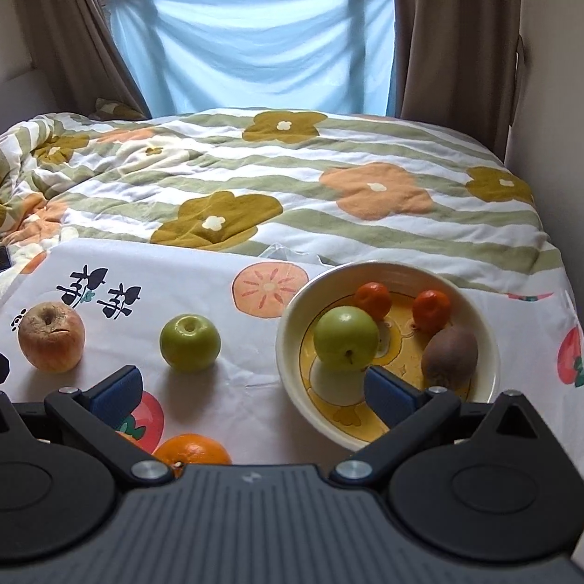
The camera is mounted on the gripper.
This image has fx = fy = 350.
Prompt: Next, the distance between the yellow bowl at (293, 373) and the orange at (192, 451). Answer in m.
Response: Close to 0.106 metres.

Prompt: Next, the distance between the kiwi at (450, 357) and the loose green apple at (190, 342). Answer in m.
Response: Close to 0.218 metres.

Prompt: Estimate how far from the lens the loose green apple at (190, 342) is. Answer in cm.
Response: 28.5 centimetres or so.

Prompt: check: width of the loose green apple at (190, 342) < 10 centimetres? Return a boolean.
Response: true

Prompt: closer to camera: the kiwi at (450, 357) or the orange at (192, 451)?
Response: The orange, I think.

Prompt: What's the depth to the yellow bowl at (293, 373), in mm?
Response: About 279 millimetres from the camera.

